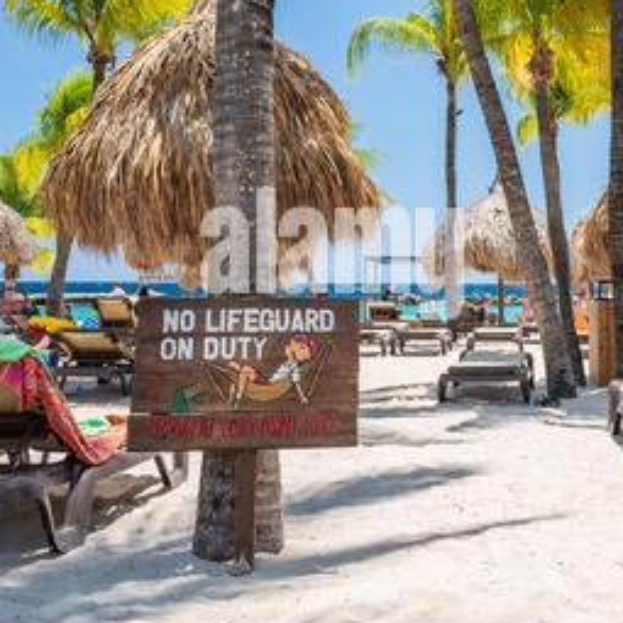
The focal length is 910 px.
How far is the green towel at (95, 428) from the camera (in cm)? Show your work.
Edges: (79, 427), (110, 423)
Real span ~ 18.6 cm
Span in pixels = sqrt((110 - 79)**2 + (427 - 423)**2) = 31 px
Depth = focal length * real span / span in pixels = 910 * 18.6 / 31 = 546.0 cm
